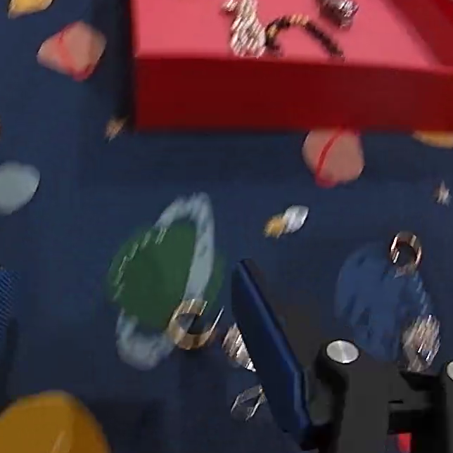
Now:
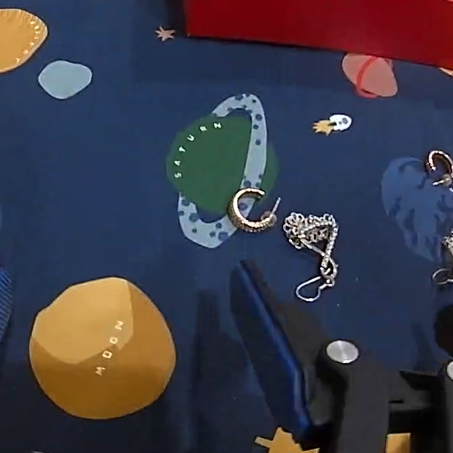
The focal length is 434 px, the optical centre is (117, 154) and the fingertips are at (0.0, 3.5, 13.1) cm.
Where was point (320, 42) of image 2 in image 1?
[279, 125]
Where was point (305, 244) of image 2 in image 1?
[241, 364]
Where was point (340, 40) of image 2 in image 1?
[301, 120]
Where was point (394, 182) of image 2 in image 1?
[351, 278]
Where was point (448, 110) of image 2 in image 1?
[419, 183]
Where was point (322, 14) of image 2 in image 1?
[280, 100]
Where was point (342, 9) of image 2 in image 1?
[301, 92]
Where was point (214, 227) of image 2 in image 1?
[153, 346]
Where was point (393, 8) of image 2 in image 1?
[359, 86]
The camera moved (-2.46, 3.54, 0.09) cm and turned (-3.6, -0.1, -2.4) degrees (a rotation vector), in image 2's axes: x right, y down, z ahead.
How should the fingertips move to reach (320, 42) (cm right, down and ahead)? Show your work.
Same point in image 1: (279, 125)
Lens distortion: too large to triangulate
Depth by eye ≈ 21.0 cm
Right of the camera ≈ 10.9 cm
Down from the camera ≈ -6.0 cm
From the fingertips = (right, down, depth) − fingertips = (10.9, -6.0, 21.0) − (0.0, 3.5, 13.1) = (10.9, -9.5, 7.9) cm
Is that point where the fingertips would close? no
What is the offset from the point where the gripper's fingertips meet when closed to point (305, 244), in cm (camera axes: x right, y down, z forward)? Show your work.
Same point in image 1: (241, 364)
Lens distortion: too large to triangulate
Depth by eye ≈ 14.9 cm
Right of the camera ≈ 7.0 cm
Down from the camera ≈ 3.4 cm
From the fingertips = (right, down, depth) − fingertips = (7.0, 3.4, 14.9) − (0.0, 3.5, 13.1) = (7.0, -0.1, 1.8) cm
Is that point where the fingertips would close? no
